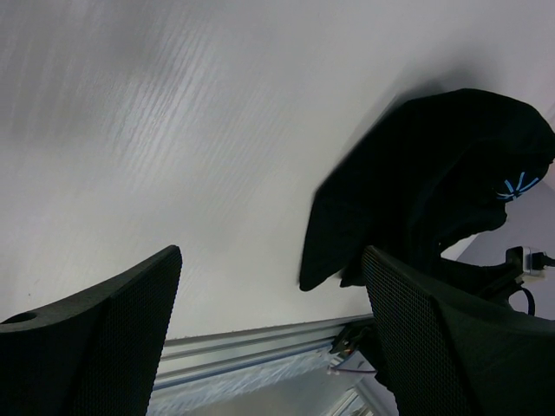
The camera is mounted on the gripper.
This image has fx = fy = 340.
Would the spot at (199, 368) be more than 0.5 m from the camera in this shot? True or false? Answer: false
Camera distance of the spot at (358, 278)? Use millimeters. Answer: Looking through the camera, the spot at (358, 278) is about 419 mm away.
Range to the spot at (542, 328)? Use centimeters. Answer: The camera is separated from the spot at (542, 328) by 5.8 cm.
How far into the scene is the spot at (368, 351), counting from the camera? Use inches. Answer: The distance from the camera to the spot at (368, 351) is 24.1 in.
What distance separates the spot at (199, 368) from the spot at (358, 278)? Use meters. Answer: Taking depth into account, the spot at (199, 368) and the spot at (358, 278) are 0.210 m apart.
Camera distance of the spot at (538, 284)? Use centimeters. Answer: The spot at (538, 284) appears at a camera distance of 72.8 cm.
